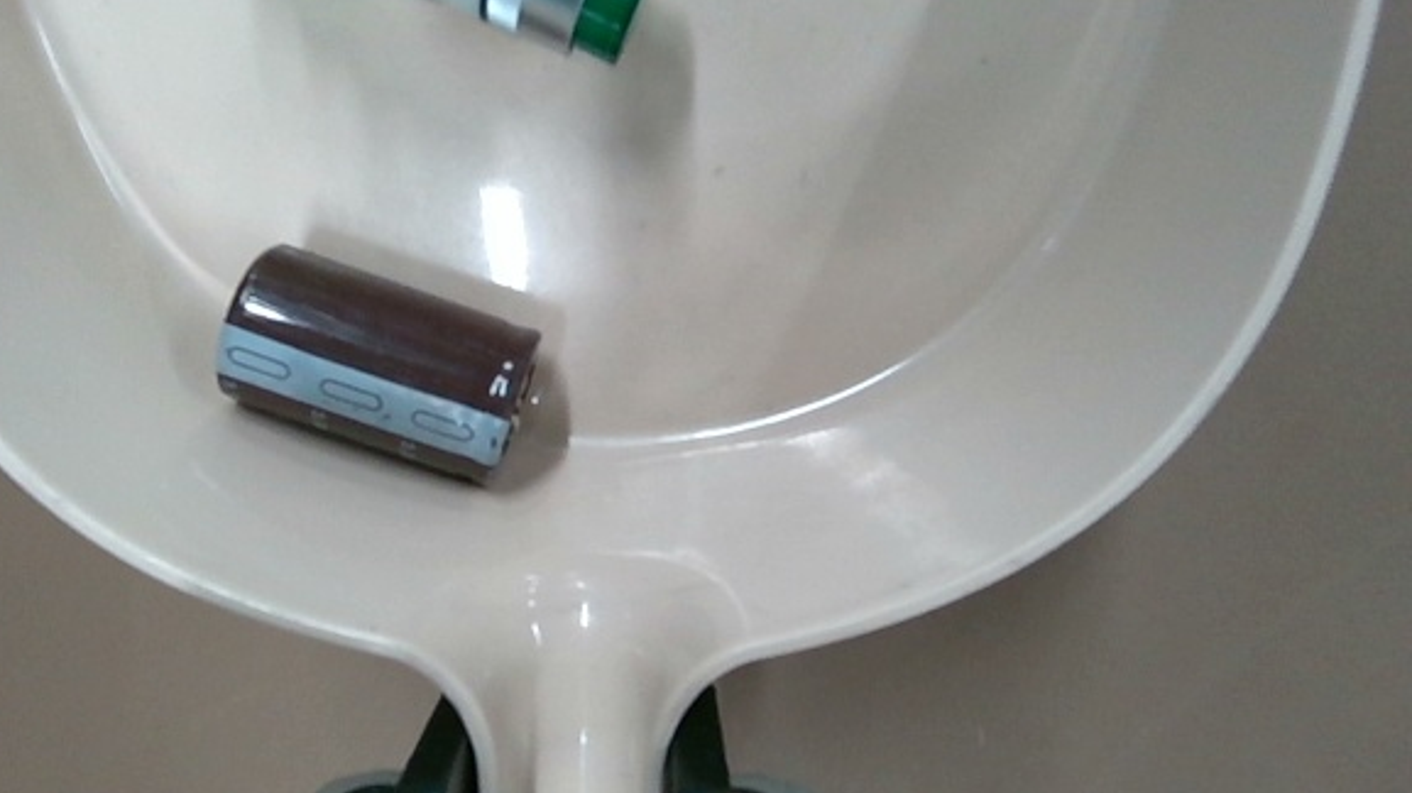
At its longest, the dark maroon cylinder measures roughly 7.6 centimetres.
The dark maroon cylinder is approximately 4.3 centimetres in width.
